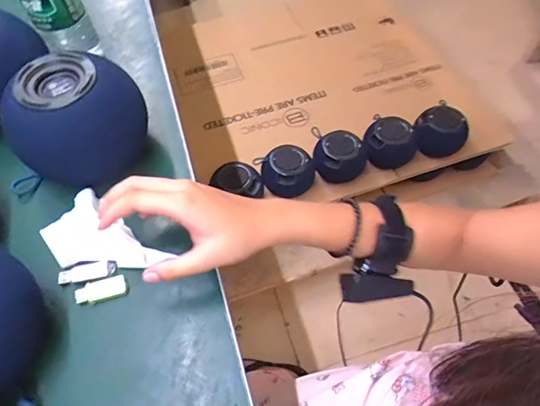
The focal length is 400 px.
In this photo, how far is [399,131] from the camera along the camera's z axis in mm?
1046

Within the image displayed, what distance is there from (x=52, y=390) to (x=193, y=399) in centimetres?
11.8

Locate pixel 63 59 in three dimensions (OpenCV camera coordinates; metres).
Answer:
(-0.196, -0.136, 0.392)

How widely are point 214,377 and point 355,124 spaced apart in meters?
1.28

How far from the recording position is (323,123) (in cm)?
149.5

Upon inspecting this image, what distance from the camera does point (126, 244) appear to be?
1.255 ft

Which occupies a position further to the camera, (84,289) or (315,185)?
(315,185)

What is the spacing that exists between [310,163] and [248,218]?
0.73 metres

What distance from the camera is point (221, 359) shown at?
0.33 meters

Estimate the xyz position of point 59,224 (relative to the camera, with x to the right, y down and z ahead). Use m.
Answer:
(-0.211, 0.021, 0.404)

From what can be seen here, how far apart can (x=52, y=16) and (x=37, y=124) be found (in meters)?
0.15

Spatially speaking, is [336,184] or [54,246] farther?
[336,184]

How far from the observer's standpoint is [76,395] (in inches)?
12.89

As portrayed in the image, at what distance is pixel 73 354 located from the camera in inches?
13.49

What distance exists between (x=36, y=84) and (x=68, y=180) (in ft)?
0.32

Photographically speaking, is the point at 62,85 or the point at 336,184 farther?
the point at 336,184

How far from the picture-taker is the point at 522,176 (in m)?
1.24

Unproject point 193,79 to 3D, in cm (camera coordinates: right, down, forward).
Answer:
(-24.4, -39.1, 131.1)

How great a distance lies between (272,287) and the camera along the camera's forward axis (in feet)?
3.54

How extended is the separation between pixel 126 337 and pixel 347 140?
806mm

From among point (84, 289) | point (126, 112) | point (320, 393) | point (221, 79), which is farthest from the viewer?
point (221, 79)

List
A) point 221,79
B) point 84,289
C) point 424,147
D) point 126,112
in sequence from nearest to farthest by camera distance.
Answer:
1. point 84,289
2. point 126,112
3. point 424,147
4. point 221,79

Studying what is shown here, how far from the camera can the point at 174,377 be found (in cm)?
33.7
